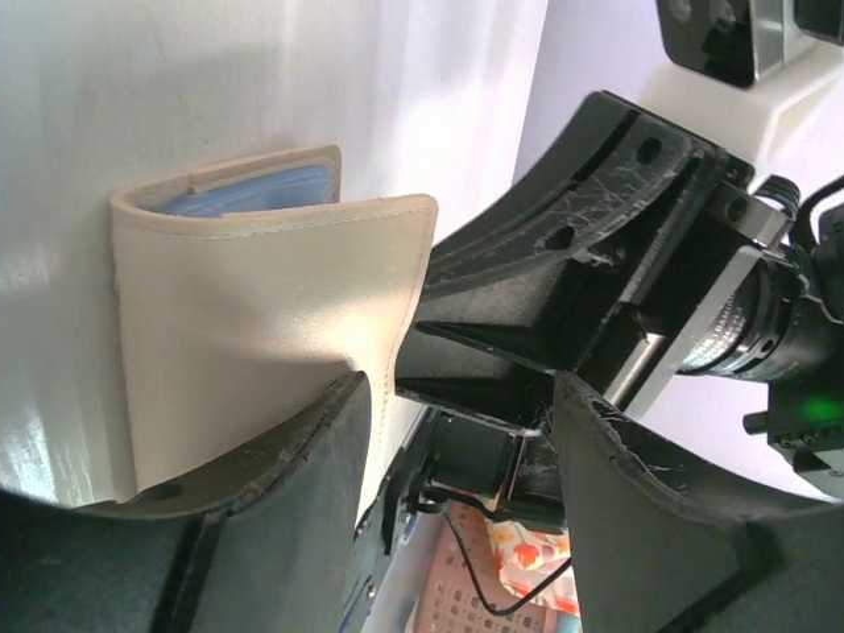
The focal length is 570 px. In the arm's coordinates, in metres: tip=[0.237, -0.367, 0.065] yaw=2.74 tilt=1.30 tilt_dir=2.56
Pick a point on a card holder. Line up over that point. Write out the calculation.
Card holder: at (269, 273)
Going straight down, the gripper lands at: (257, 333)
Offset right in the image ≈ -0.008 m (as if seen from straight overhead; perspective puts the point's pixel right of the landing spot)
Offset up in the image ≈ 0.049 m
Image right, in the arm's axes = (cos(yaw), sin(yaw)) = (cos(2.74), sin(2.74)) = (-0.920, 0.391)
Image up, in the arm's axes = (-sin(yaw), cos(yaw)) = (-0.391, -0.920)
Move = offset right × image right + offset up × image up = -0.008 × (-0.920, 0.391) + 0.049 × (-0.391, -0.920) = (-0.012, -0.048) m
Goal = tip + move = (0.237, -0.367) + (-0.012, -0.048) = (0.225, -0.415) m
Length of the move = √((-0.012)² + (-0.048)²) = 0.049 m
Lined up already (within 0.02 m)? 0.049 ≥ 0.02, so no
